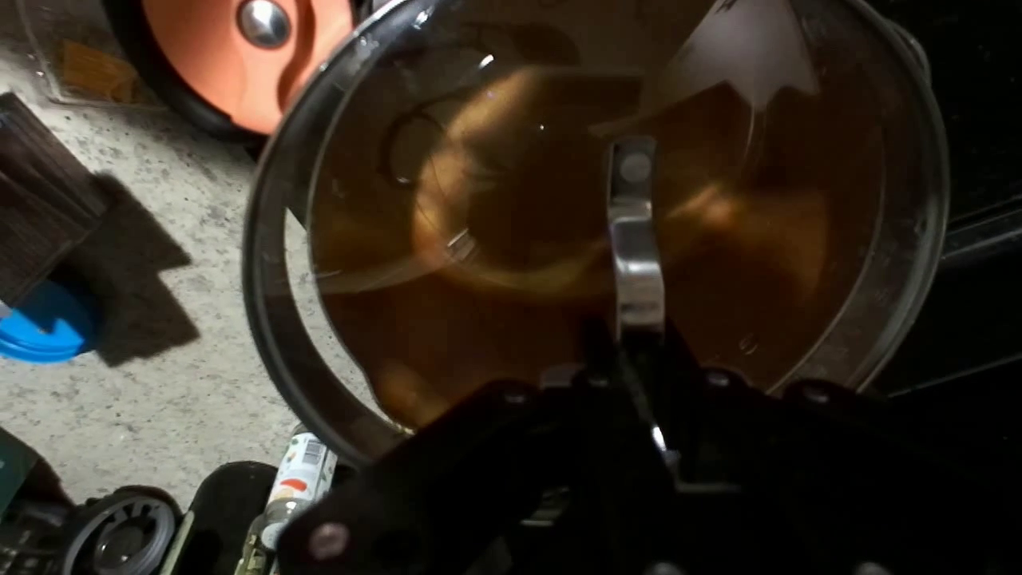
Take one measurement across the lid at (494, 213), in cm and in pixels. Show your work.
True size ≈ 21.5 cm
Opposite edges: (250, 213), (945, 213)
Apparent size = 945 - 250 = 695 px
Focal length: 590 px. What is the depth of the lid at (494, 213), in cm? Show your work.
Distance = focal length * true size / apparent size = 590 * 21.5 / 695 = 18.3 cm
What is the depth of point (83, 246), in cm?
40.6
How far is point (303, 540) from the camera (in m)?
0.083
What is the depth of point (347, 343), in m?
0.216
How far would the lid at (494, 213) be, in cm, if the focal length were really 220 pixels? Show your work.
Distance = focal length * true size / apparent size = 220 * 21.5 / 695 = 6.8 cm
